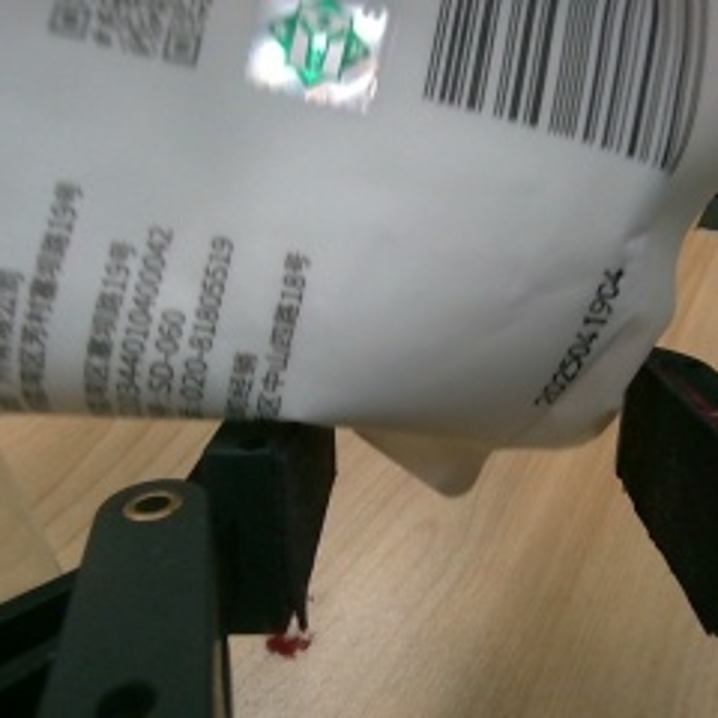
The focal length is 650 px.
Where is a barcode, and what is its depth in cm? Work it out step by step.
Pixel: (581, 67)
Endpoints: (434, 37), (698, 87)
Size in pixels = √((698 - 434)² + (87 - 37)²) = 269 px
Actual size ≈ 2.5 cm
Distance = focal length · actual size / size in pixels = 650 · 2.5 / 269 = 6.0 cm
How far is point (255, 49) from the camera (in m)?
0.06
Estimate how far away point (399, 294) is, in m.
0.06
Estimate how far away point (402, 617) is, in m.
0.16
